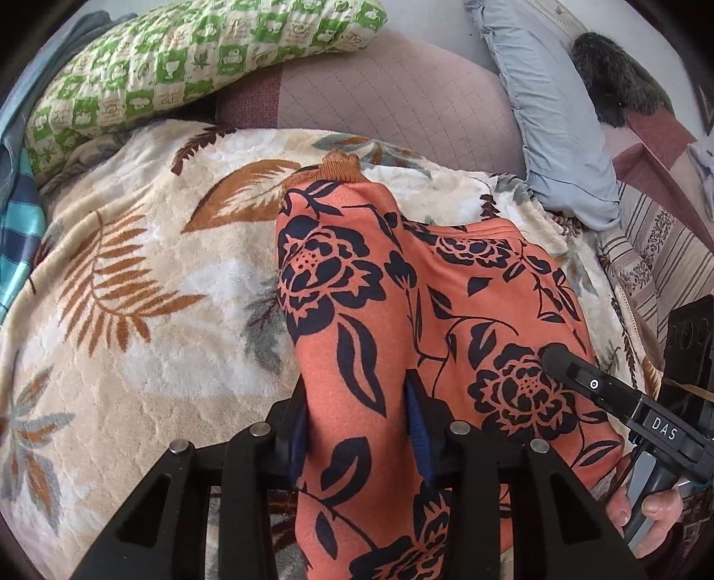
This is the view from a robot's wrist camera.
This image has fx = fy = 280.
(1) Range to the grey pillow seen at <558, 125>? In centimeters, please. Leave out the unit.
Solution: 28.6
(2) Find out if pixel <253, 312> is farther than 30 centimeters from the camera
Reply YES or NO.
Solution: NO
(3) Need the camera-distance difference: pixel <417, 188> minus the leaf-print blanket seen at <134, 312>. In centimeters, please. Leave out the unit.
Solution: 16.6
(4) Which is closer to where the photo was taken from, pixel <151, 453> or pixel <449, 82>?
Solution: pixel <151, 453>
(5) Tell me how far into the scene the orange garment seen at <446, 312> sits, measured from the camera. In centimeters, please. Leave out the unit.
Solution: 16.4
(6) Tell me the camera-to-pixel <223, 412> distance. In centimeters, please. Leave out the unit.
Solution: 15.0
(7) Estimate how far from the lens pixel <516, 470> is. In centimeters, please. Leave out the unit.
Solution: 6.2
